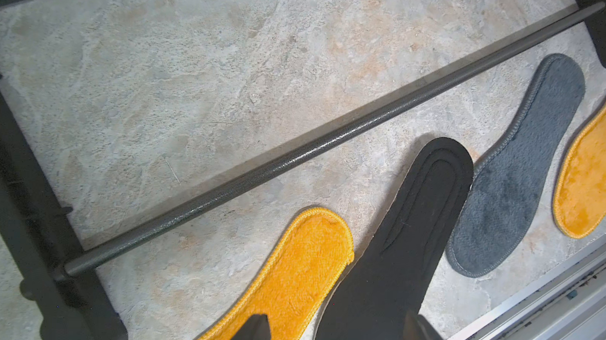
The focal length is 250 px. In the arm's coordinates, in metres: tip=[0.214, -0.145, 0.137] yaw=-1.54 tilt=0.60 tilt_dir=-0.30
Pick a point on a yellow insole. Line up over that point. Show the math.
Yellow insole: at (299, 275)
Spot straight below the gripper: (306, 257)
Gap right in the image ≈ -0.005 m
Gap up in the image ≈ -0.014 m
Image right, in the arm's axes = (cos(yaw), sin(yaw)) = (cos(-1.54), sin(-1.54)) = (0.031, -1.000)
Image up, in the arm's axes = (-sin(yaw), cos(yaw)) = (1.000, 0.031)
Move = gap right × image right + gap up × image up = -0.005 × (0.031, -1.000) + (-0.014) × (1.000, 0.031) = (-0.014, 0.005) m
New position = tip + move = (0.214, -0.145) + (-0.014, 0.005) = (0.200, -0.140) m
Distance to move = √((-0.014)² + 0.005²) = 0.015 m
Already lined up (within 0.02 m)? 0.015 < 0.02, so yes
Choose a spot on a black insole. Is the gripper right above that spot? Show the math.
Black insole: at (397, 256)
Spot straight below the gripper: (306, 257)
Gap right in the image ≈ 0.082 m
Gap up in the image ≈ -0.003 m
Image right, in the arm's axes = (cos(yaw), sin(yaw)) = (cos(-1.54), sin(-1.54)) = (0.031, -1.000)
Image up, in the arm's axes = (-sin(yaw), cos(yaw)) = (1.000, 0.031)
Move = gap right × image right + gap up × image up = 0.082 × (0.031, -1.000) + (-0.003) × (1.000, 0.031) = (0.000, -0.082) m
New position = tip + move = (0.214, -0.145) + (0.000, -0.082) = (0.214, -0.227) m
Distance to move = √(0.000² + (-0.082)²) = 0.082 m
Lined up (within 0.02 m)? 0.082 ≥ 0.02, so no
